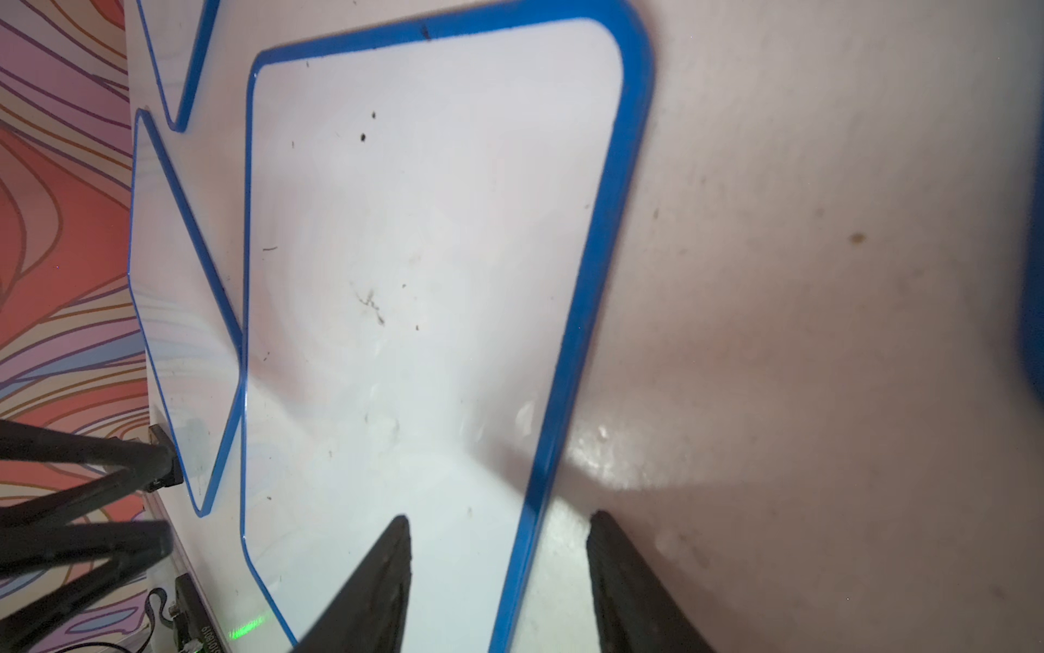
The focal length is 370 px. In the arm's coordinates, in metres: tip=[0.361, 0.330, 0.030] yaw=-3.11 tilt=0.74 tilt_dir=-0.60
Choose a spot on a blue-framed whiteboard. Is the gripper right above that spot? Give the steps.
Blue-framed whiteboard: at (186, 320)
Spot straight below the gripper: (548, 501)
Offset right in the image ≈ -0.360 m
Offset up in the image ≈ 0.042 m
Image right, in the arm's axes = (cos(yaw), sin(yaw)) = (cos(-3.11), sin(-3.11)) = (-1.000, -0.032)
Image up, in the arm's axes = (-sin(yaw), cos(yaw)) = (0.032, -1.000)
Move = offset right × image right + offset up × image up = -0.360 × (-1.000, -0.032) + 0.042 × (0.032, -1.000) = (0.361, -0.030) m
Target = tip + move = (0.361, 0.330) + (0.361, -0.030) = (0.722, 0.300) m
Length of the move = √(0.361² + (-0.030)²) = 0.362 m
Lined up (within 0.02 m)? 0.362 ≥ 0.02, so no
